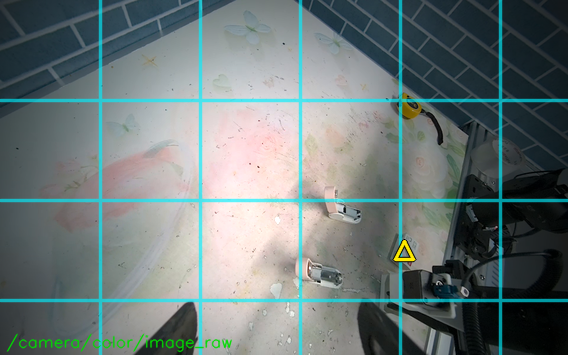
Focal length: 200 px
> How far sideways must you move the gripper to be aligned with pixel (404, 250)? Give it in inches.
Right 9 inches.
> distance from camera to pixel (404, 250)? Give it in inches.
Roughly 14 inches.
